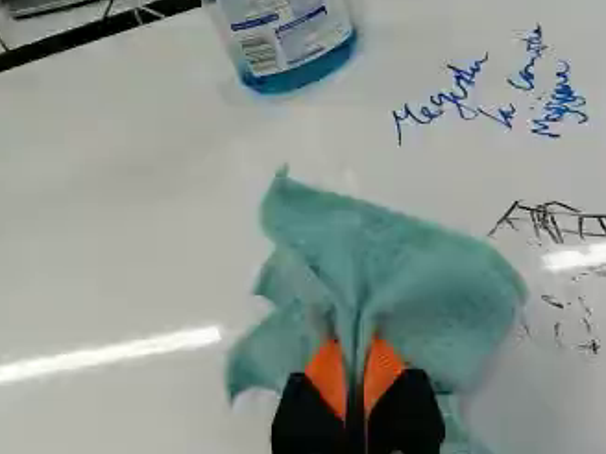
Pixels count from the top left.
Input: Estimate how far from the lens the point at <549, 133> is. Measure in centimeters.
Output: 30.7 cm
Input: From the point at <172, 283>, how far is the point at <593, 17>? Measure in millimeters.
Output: 393 mm
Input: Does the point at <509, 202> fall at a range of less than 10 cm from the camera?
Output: no
